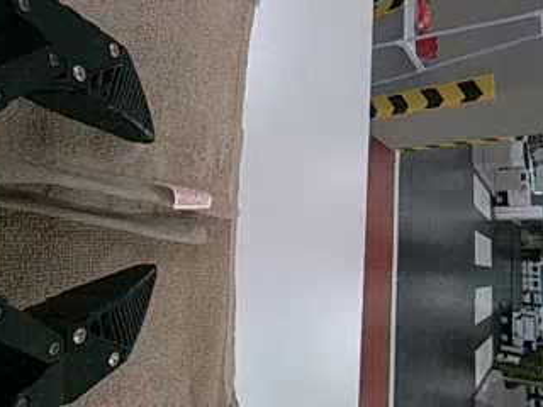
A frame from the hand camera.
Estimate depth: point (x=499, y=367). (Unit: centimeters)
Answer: ~684.0 cm.
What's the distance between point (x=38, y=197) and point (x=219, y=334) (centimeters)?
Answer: ~15.2 cm.
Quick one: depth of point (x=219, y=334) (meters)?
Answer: ~0.268 m.
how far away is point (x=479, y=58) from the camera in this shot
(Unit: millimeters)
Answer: ~1781 mm.
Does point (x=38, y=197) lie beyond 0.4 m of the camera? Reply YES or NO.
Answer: NO.
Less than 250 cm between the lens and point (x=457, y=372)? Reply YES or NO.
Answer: NO.
